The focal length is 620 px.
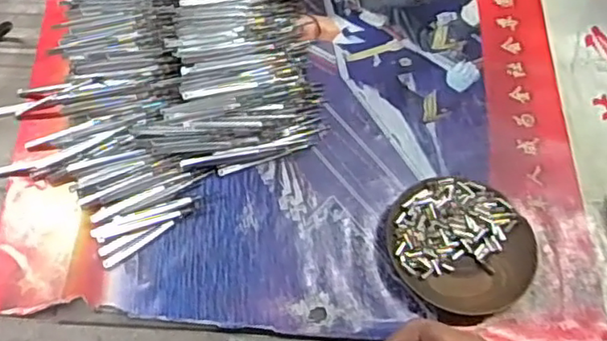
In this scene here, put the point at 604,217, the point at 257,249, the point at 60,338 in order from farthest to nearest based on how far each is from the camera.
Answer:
the point at 604,217 → the point at 257,249 → the point at 60,338

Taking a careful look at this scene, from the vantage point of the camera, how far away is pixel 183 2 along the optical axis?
587 millimetres

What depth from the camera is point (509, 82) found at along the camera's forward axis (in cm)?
63.7

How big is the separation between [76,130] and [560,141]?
43.9cm

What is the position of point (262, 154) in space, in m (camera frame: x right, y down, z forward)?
(-0.039, -0.014, 0.555)

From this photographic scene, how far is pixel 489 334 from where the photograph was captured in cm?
52.9

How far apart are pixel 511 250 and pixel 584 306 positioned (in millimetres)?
68

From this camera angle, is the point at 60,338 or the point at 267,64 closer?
the point at 60,338

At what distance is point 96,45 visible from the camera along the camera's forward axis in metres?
0.54

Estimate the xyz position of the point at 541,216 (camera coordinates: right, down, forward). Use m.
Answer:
(0.197, 0.039, 0.577)

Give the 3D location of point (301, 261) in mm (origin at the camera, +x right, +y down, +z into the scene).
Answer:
(-4, 76, 531)

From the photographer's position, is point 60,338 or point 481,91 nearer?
point 60,338

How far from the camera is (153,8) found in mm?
573

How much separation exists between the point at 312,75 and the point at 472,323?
256mm

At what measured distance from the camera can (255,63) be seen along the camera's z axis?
57.4 centimetres

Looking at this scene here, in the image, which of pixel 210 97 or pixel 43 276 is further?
pixel 210 97

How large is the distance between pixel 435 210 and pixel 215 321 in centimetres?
20.6

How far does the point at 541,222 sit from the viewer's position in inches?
22.58

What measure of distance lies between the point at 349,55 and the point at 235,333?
0.952ft

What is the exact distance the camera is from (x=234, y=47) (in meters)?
0.57

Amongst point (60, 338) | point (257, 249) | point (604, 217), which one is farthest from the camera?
point (604, 217)

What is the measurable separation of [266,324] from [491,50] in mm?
354

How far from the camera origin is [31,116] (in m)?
0.53
